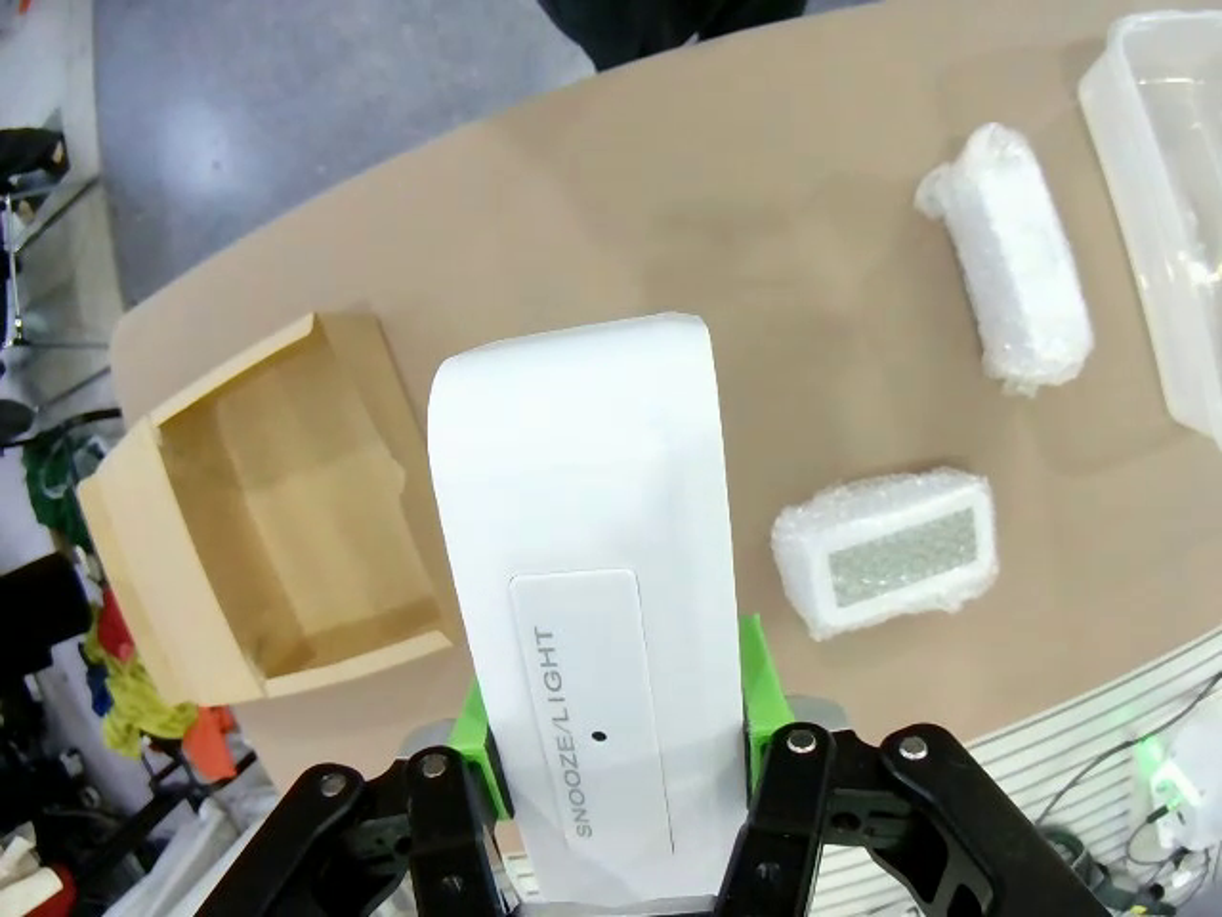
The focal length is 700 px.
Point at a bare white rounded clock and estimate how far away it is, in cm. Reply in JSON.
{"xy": [573, 497], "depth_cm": 10.3}
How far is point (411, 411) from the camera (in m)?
0.52
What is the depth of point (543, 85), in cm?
133.2
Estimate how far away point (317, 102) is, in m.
1.40
